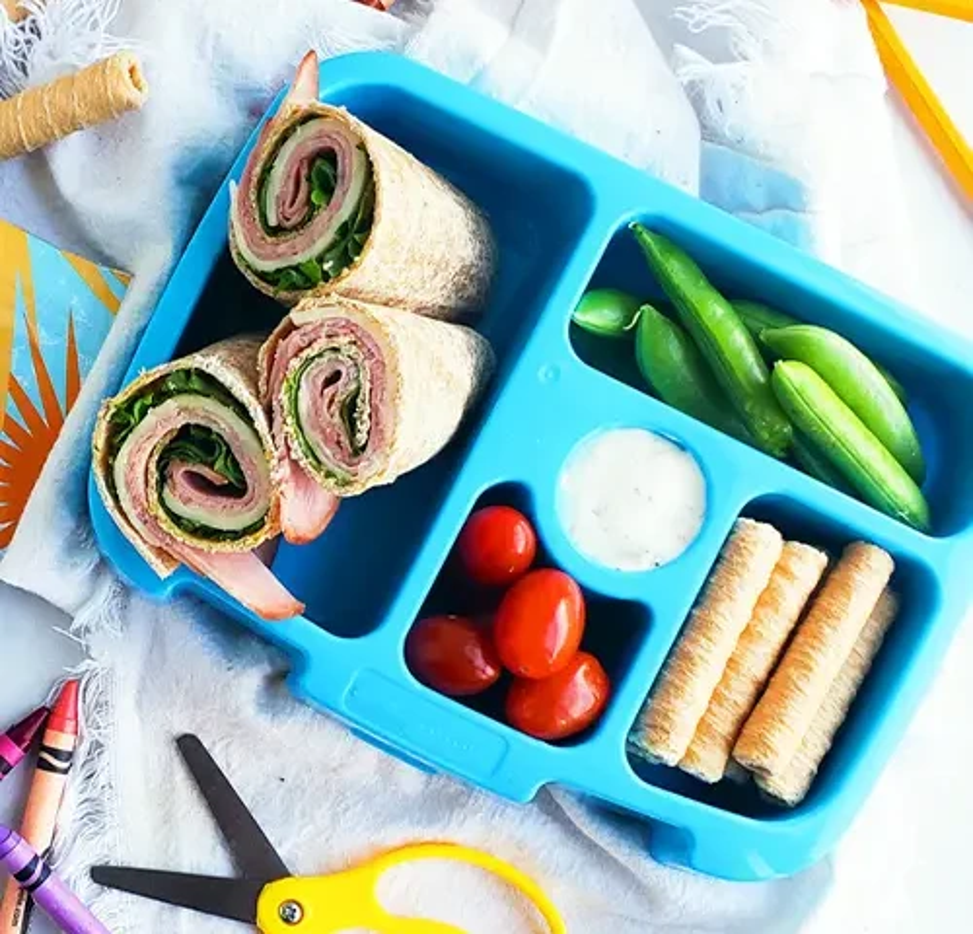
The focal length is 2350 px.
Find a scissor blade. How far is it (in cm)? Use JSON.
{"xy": [187, 890], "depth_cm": 68.7}
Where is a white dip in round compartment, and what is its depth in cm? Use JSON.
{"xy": [631, 499], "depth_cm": 66.6}
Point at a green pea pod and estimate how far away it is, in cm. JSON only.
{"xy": [719, 341], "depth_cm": 67.2}
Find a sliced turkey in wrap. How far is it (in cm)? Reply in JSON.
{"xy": [197, 471], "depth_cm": 62.4}
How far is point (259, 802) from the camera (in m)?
0.701
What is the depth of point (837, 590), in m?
0.667
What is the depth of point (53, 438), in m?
0.698
